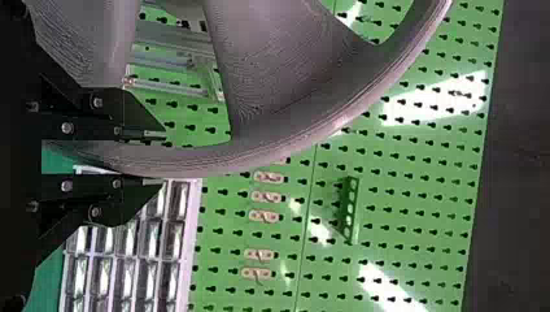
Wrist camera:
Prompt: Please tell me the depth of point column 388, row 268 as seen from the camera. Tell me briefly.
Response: The estimated depth of point column 388, row 268 from the camera is 77.5 centimeters.

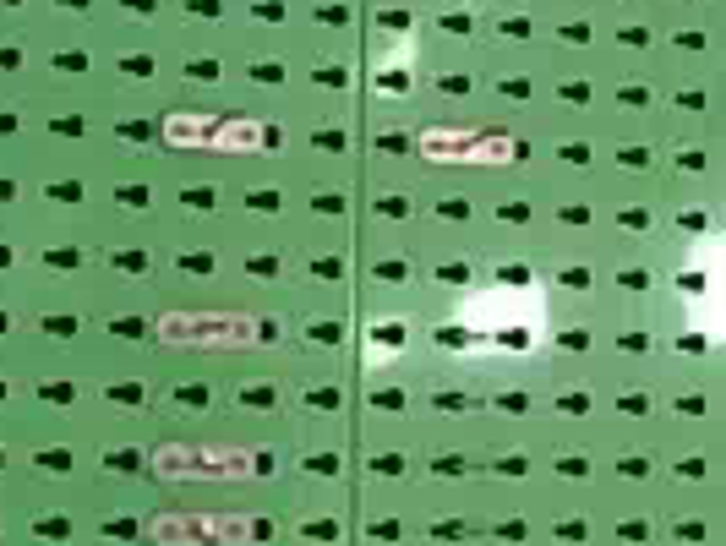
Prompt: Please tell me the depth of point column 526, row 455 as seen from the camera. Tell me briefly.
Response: The estimated depth of point column 526, row 455 from the camera is 92.7 centimeters.

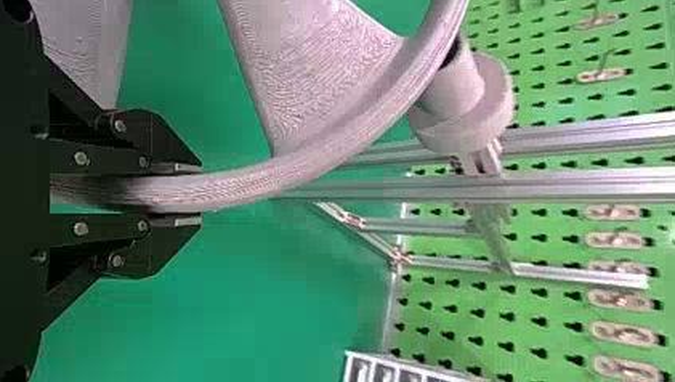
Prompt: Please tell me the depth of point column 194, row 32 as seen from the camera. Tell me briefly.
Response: The estimated depth of point column 194, row 32 from the camera is 35.7 centimeters.

